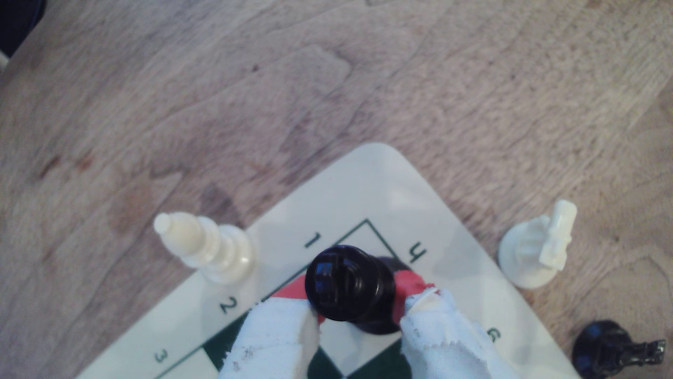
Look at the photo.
Say the depth of the point at [433, 192]. Answer in centimeters. Tell me briefly.

14.3 cm from the camera.

Say the depth of the point at [103, 128]. Answer in centimeters. Answer in a sentence.

The point at [103, 128] sits about 17.7 cm away.

Are the camera and the point at [648, 212] more than 9.9 cm apart?

yes

what is distance between the point at [625, 161] and the point at [103, 128]
Answer in centimeters. Tell me briefly.

23.2 cm or so.

Pick the nearer of the point at [561, 201] and the point at [625, 161]. Tell me briefly.

The point at [561, 201], by the look of it.

Please report the distance between the lens and the point at [91, 21]. Answer in centimeters. Tell me briefly.

21.0 cm from the camera.

What is the distance between the camera and the point at [569, 346]? Answer in centimeters. Answer in a sentence.

That's 12.1 cm.

